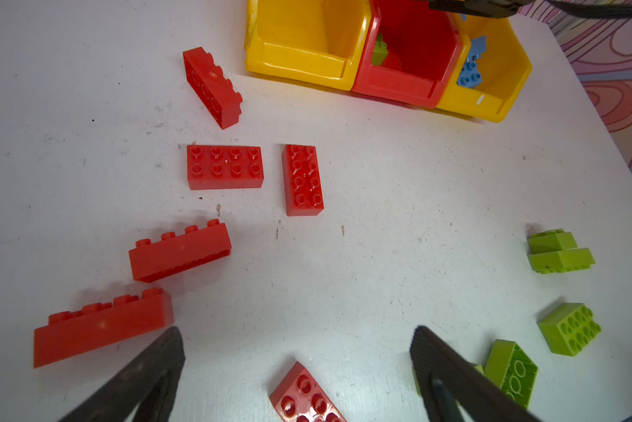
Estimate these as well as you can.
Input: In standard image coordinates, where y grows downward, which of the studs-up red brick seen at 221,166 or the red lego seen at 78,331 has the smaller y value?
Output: the studs-up red brick
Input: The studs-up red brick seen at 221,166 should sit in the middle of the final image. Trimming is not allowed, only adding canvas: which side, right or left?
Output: left
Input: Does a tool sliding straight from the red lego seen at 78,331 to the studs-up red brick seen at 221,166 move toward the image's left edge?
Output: no
